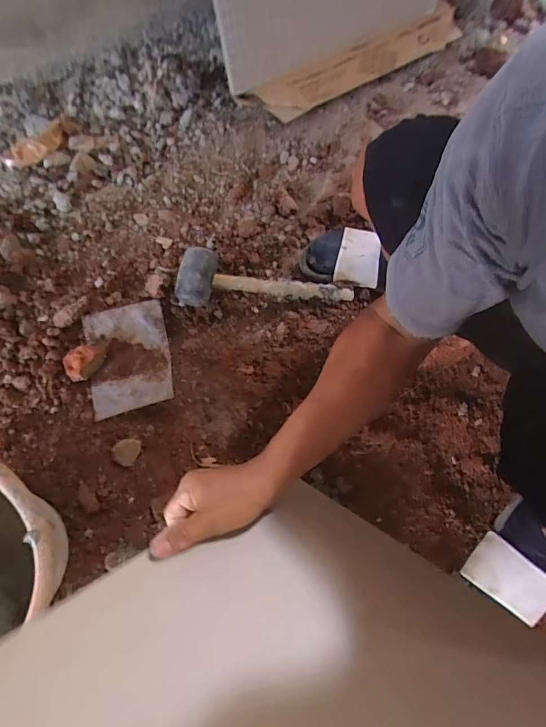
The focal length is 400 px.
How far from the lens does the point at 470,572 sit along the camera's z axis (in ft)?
1.885

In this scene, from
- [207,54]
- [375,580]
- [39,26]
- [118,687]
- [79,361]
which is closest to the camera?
[118,687]

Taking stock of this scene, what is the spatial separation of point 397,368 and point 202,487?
223mm

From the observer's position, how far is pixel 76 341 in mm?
698

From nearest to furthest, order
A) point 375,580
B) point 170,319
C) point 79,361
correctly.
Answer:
point 375,580 → point 79,361 → point 170,319

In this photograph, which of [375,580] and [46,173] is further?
[46,173]

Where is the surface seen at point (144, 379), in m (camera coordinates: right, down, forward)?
(-0.212, 0.027, 0.662)

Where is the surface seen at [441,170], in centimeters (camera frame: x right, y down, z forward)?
(12.4, -14.2, 29.3)

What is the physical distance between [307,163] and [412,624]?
2.672 feet

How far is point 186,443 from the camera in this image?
0.652 metres

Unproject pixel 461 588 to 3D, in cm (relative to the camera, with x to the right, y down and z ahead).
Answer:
(17.1, 20.5, 36.4)

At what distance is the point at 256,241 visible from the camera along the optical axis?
770 millimetres

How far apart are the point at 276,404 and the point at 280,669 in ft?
1.336

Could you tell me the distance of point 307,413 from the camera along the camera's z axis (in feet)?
1.303

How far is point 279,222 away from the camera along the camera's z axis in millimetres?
785

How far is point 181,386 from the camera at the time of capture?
66.4 centimetres

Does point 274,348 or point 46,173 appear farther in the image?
point 46,173

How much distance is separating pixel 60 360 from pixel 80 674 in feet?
1.714

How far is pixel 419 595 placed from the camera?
1.143 feet

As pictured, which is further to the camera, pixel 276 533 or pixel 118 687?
pixel 276 533

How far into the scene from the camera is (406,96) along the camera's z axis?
2.899 feet

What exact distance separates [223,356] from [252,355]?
0.051 metres

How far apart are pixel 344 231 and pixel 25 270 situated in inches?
23.00
